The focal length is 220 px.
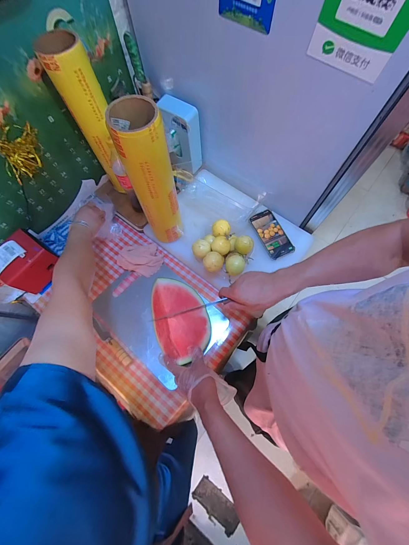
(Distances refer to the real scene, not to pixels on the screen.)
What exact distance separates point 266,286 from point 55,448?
1.254 ft

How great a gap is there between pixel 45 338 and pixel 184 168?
0.620 m

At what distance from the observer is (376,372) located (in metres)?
0.228

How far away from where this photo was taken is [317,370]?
28.8 centimetres

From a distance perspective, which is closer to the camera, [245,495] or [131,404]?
[245,495]

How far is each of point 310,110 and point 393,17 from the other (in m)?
0.157

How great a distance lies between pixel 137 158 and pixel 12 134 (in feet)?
1.148

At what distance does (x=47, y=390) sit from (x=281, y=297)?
385mm

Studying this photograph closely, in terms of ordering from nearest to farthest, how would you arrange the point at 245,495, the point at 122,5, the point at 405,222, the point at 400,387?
the point at 400,387 < the point at 245,495 < the point at 405,222 < the point at 122,5

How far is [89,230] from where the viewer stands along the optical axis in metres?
0.584

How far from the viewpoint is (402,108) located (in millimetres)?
362

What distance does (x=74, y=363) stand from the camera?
1.070 ft

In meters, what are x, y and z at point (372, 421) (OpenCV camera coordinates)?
(0.153, 0.136, 0.204)

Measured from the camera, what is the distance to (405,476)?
161 mm

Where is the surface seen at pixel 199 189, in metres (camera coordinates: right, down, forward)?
(-0.017, -0.272, 0.735)

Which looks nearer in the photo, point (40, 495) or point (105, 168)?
point (40, 495)

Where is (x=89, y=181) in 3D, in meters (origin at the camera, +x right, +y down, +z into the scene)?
(-0.366, -0.289, 0.711)

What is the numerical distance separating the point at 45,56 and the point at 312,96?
1.628ft

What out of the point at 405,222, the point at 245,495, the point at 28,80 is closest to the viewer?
the point at 245,495

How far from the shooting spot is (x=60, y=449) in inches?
9.32

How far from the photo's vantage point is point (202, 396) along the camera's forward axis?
41.3 cm

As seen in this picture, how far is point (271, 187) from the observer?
655mm

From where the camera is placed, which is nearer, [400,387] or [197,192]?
[400,387]
